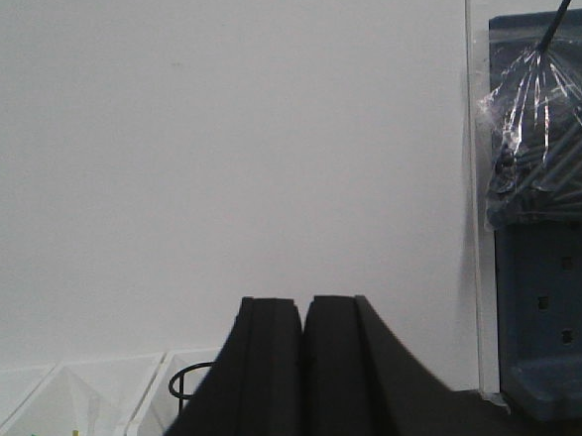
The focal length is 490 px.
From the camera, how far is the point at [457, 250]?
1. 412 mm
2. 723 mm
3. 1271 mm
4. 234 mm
2. 723 mm
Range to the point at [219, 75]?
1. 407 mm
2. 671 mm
2. 671 mm
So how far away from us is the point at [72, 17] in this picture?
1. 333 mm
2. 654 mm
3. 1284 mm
2. 654 mm
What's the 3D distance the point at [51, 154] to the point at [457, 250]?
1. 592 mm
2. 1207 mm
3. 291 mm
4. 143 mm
1. 592 mm
